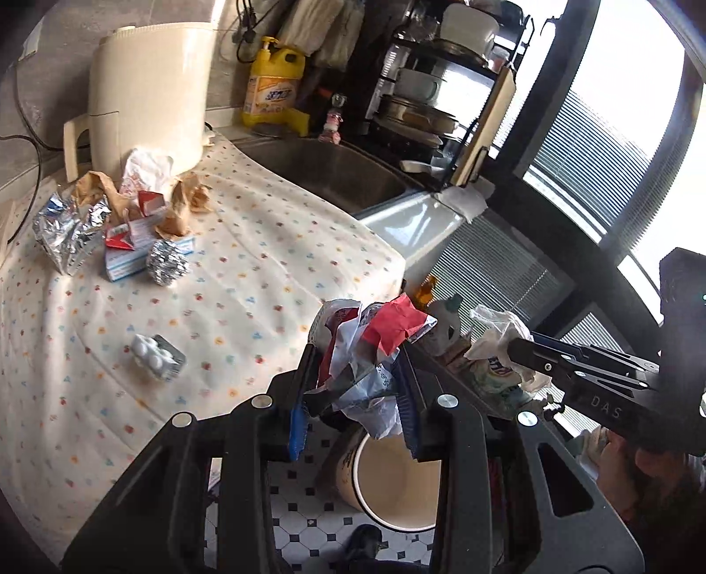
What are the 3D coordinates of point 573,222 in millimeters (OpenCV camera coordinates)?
(623, -171, 564)

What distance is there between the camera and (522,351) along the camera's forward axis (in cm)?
16.1

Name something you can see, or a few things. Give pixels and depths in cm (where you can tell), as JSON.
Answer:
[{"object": "dish rack", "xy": [441, 88], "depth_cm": 53.4}, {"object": "cream appliance", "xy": [146, 88]}, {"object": "box", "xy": [133, 261], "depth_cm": 20.5}, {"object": "round cream bin", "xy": [393, 481], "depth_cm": 51.9}, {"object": "steel sink", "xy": [336, 172], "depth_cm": 65.4}, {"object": "blister pack", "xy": [157, 356], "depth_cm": 15.6}]

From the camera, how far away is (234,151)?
1.465ft

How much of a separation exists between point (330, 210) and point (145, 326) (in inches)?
10.86

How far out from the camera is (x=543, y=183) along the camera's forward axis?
0.579m

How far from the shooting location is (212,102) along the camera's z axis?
0.486m

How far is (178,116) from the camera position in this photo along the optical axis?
0.273 m

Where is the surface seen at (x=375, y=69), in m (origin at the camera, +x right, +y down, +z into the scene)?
(0.063, -0.595, 0.582)

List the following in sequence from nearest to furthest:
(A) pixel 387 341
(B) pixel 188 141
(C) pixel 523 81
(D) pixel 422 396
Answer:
(D) pixel 422 396, (A) pixel 387 341, (B) pixel 188 141, (C) pixel 523 81

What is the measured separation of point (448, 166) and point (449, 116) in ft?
0.503

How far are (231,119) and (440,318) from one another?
865 mm

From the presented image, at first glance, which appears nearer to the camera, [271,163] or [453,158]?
[453,158]

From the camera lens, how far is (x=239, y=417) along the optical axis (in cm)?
6.5

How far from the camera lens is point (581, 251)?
57.5 cm

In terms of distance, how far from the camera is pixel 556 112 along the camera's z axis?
17.80 inches

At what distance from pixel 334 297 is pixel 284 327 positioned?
6.4 cm

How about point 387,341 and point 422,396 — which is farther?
point 387,341
